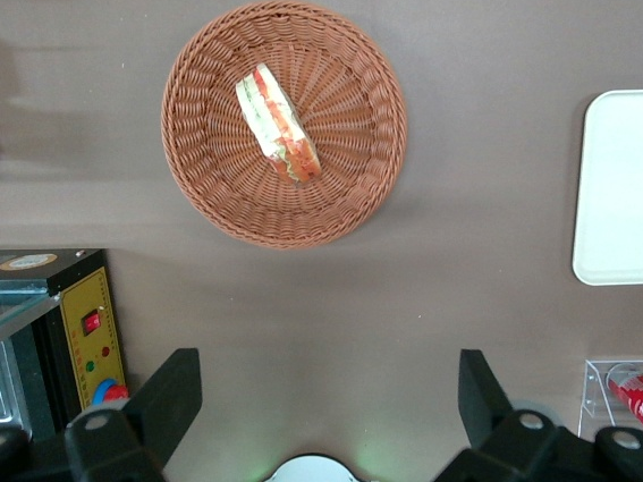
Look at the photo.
Input: If only a small patch of counter is free, is the sandwich the worse one to put there rather than the basket at pixel 369,163?
Output: no
Input: Would the gripper need to open wider for the sandwich than for the basket at pixel 369,163?
Output: no
